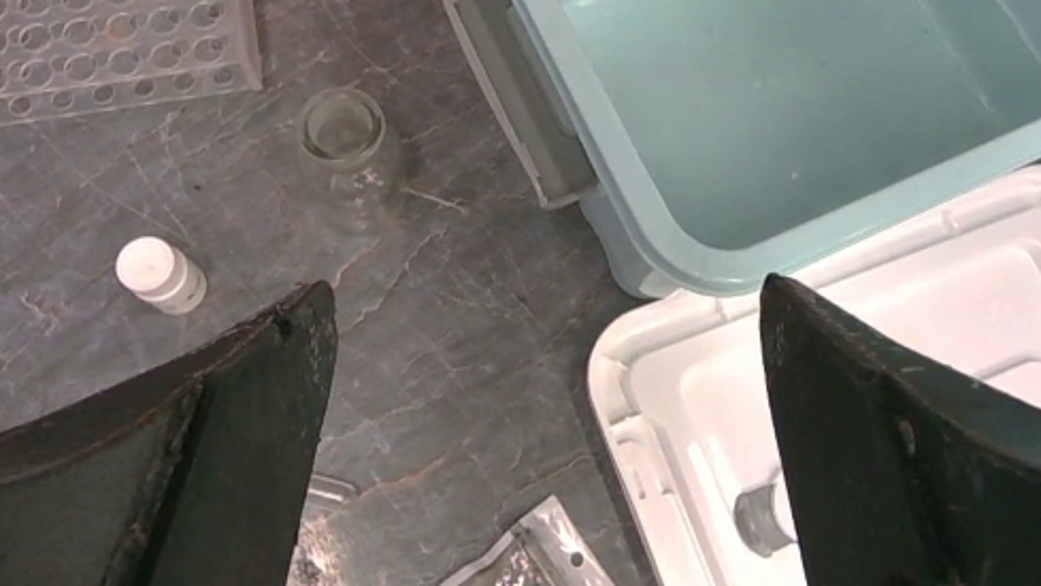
Can I get the width of the vial located at (154, 269)? Answer in a sentence.
Answer: The width of the vial located at (154, 269) is 24 mm.
